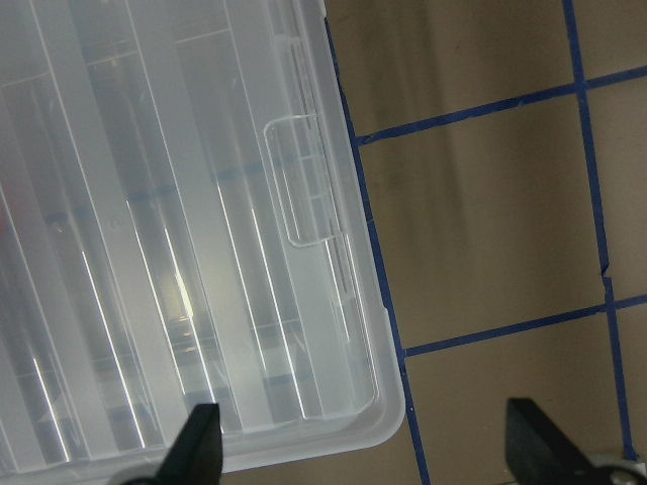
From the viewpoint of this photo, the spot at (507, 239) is 50 cm away.
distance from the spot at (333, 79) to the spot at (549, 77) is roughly 29 cm
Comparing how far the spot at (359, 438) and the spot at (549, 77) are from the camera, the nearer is the spot at (359, 438).
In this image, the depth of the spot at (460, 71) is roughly 47 cm.
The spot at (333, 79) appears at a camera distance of 29 cm.
